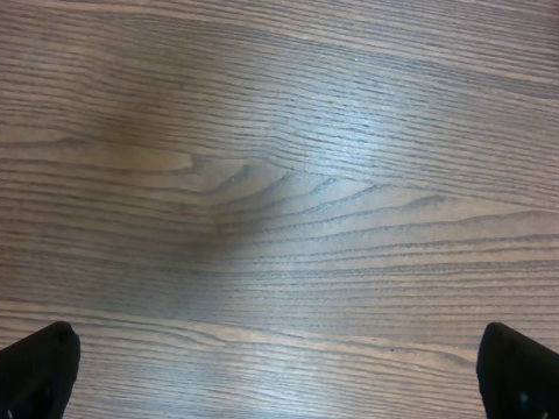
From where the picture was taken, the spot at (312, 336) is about 12 inches away.
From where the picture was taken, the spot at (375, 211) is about 11 inches away.
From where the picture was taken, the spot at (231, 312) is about 11 inches away.
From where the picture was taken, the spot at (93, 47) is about 10 inches away.
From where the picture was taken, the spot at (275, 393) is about 12 inches away.
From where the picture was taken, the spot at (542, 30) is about 11 inches away.
